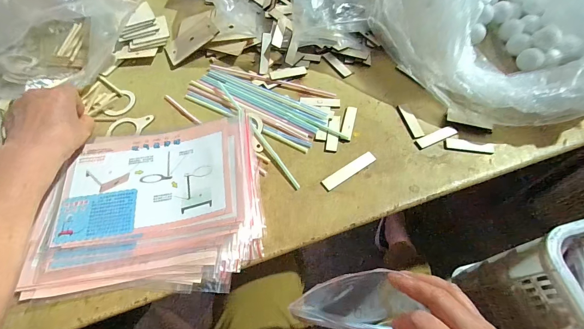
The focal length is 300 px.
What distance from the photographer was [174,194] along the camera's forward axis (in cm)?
37.5

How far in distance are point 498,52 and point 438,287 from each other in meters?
0.404

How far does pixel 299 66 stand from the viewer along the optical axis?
0.476 metres

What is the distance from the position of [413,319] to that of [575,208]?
2.864ft

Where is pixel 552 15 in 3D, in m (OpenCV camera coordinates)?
(0.386, -0.221, 0.450)

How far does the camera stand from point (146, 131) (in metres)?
0.429

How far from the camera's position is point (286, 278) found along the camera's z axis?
43.4cm

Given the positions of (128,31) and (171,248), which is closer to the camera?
(171,248)

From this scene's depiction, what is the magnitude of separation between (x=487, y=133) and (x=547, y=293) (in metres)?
0.264

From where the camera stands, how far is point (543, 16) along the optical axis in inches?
18.25

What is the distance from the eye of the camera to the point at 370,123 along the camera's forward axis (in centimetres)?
43.2

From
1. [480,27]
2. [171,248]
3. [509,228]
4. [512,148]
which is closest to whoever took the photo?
[171,248]

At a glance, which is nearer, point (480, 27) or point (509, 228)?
point (480, 27)

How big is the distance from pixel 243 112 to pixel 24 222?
260 millimetres

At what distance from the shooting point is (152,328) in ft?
2.980

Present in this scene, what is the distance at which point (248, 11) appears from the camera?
0.500m

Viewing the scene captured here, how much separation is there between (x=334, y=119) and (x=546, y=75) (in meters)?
0.283

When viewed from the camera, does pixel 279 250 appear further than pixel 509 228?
No

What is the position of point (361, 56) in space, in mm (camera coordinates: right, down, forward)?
(109, -171, 481)

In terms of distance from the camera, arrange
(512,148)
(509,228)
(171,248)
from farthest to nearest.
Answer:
(509,228) → (512,148) → (171,248)

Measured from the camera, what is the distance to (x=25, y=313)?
0.315 meters

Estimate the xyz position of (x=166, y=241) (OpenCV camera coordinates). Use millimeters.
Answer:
(-144, 88, 348)

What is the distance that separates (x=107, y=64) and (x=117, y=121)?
4.73 inches
